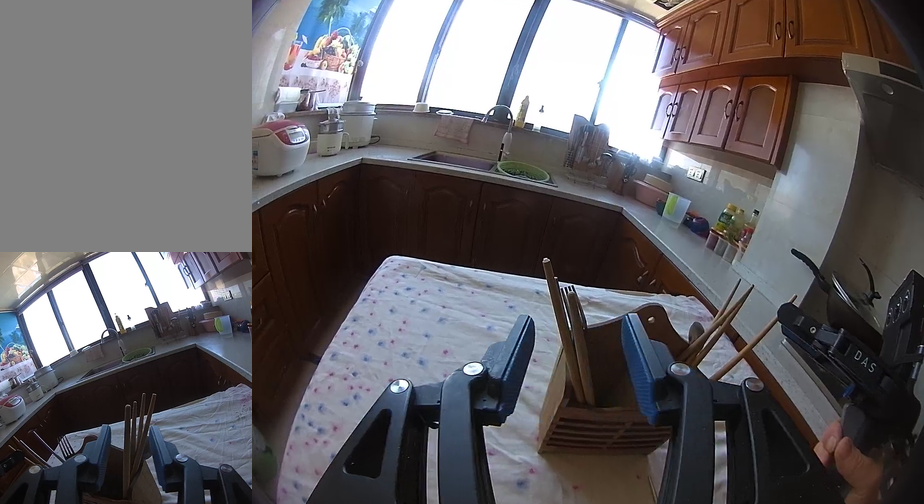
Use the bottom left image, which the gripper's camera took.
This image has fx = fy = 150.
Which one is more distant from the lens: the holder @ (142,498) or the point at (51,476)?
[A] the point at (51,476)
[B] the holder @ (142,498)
B
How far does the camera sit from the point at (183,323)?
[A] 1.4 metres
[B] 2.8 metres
A
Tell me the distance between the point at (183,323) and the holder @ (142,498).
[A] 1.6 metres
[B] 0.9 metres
A
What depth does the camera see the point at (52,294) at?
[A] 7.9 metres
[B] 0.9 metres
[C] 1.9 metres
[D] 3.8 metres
C
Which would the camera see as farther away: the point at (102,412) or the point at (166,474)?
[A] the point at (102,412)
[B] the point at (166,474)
A
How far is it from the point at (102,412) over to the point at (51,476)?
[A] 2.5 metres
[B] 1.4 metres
B
